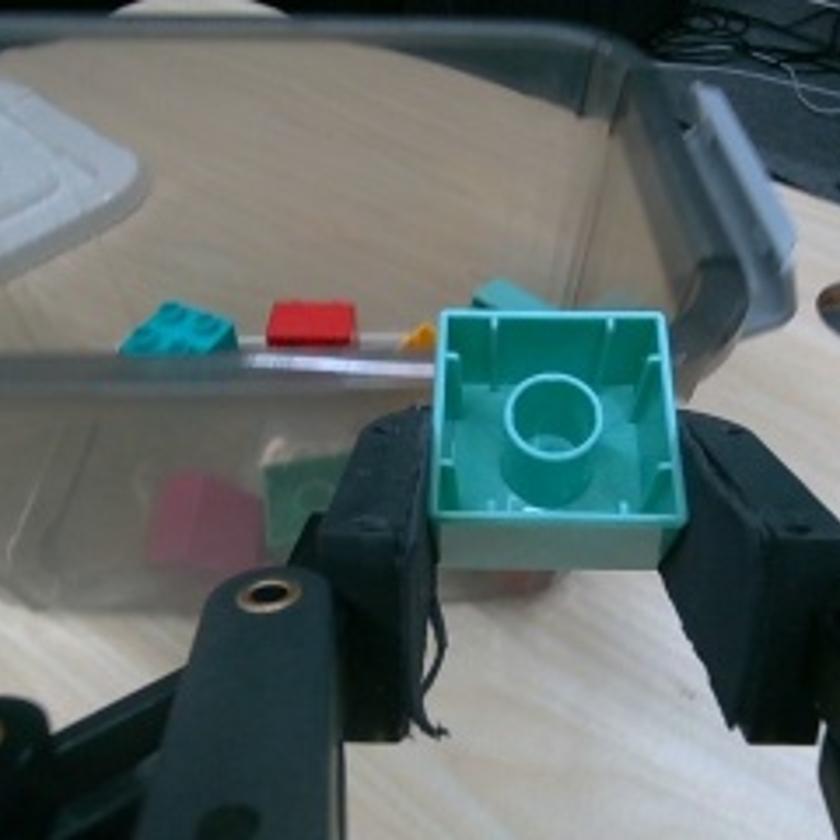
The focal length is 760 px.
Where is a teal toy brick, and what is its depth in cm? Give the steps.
Location: (183, 330)
Endpoints: (134, 329), (236, 329)
Size in pixels = 236 − 134 = 102 px
Actual size ≈ 3.8 cm
Distance = focal length × actual size ÷ size in pixels = 760 × 3.8 ÷ 102 = 28.3 cm
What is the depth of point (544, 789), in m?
0.22
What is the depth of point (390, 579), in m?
0.07
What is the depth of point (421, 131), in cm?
27.1
